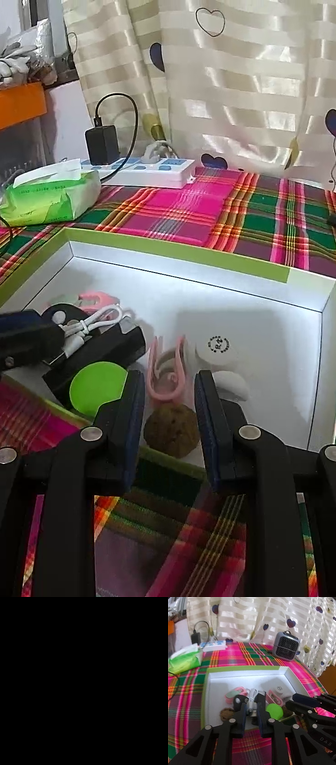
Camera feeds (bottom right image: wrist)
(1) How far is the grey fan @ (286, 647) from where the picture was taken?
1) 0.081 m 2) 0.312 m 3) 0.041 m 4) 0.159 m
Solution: 2) 0.312 m
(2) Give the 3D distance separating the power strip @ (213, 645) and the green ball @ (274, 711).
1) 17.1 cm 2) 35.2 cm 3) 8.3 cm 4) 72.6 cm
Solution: 2) 35.2 cm
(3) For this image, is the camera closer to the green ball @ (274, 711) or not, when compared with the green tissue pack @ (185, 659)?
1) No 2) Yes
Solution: 2) Yes
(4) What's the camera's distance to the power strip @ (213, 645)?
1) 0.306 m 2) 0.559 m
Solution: 1) 0.306 m
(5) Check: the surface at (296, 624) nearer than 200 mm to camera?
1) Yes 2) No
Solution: 2) No
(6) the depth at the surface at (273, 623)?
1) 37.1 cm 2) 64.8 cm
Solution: 1) 37.1 cm
